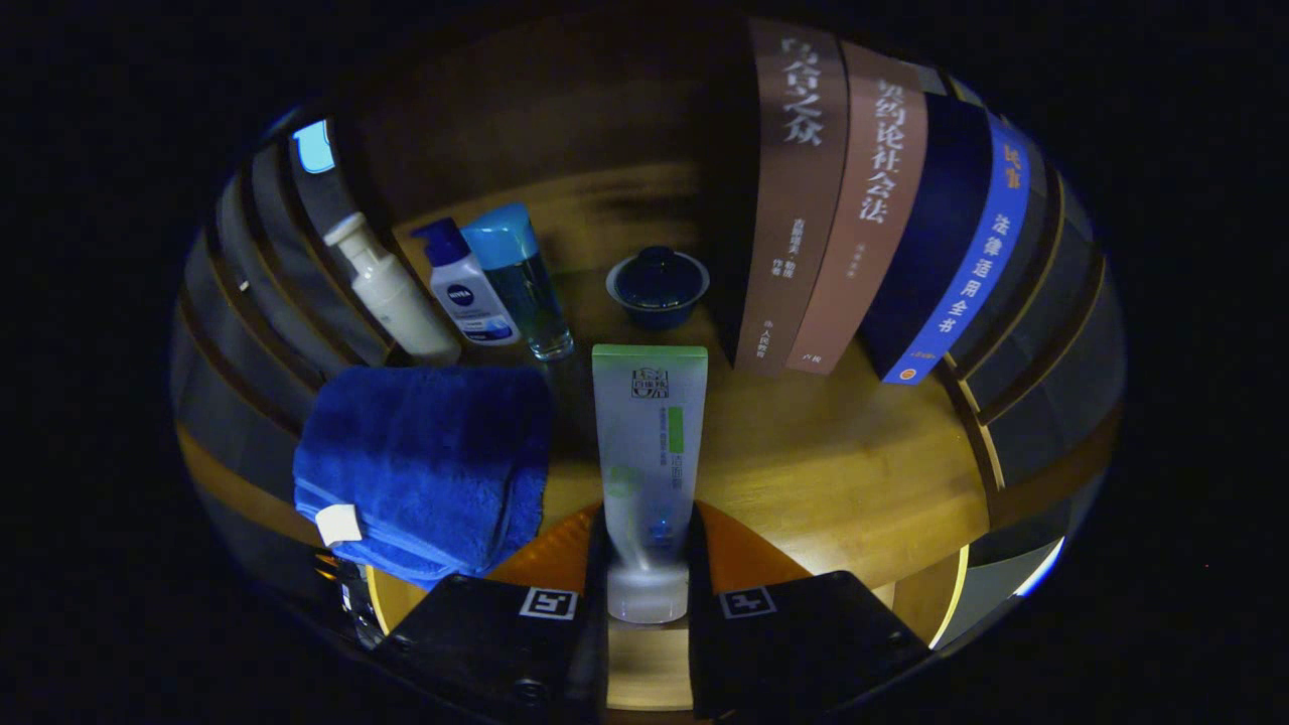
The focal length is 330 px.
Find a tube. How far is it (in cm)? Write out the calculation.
Location: (649, 453)
Edge pixels: (602, 485), (696, 485)
Size in the image = 696 - 602 = 94 px
Physical size: about 3.1 cm
Distance = focal length * physical size / size in the image = 330 * 3.1 / 94 = 10.9 cm
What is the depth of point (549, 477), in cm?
19.7
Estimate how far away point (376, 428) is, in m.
0.146
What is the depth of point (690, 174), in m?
0.230
